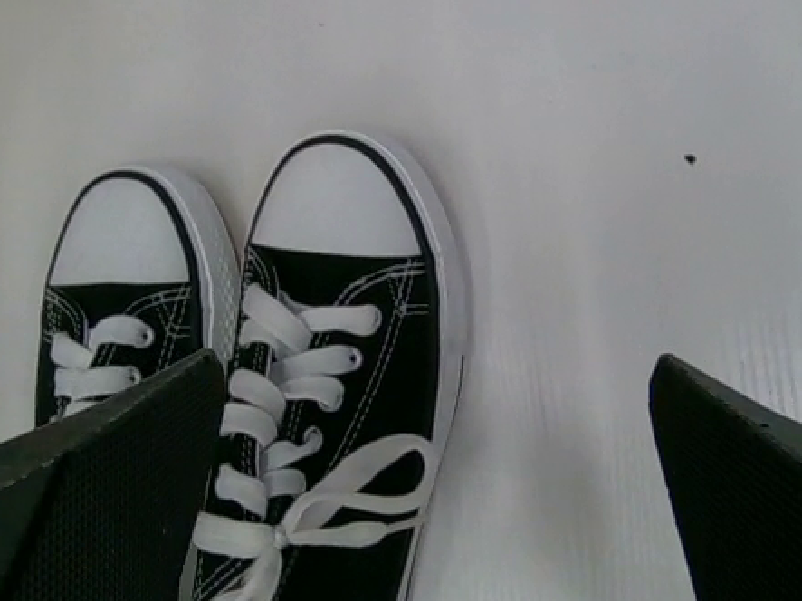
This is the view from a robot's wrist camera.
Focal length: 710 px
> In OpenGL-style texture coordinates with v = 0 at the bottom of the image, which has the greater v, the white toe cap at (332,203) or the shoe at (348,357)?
the white toe cap
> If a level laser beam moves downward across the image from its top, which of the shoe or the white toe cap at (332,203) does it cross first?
the white toe cap
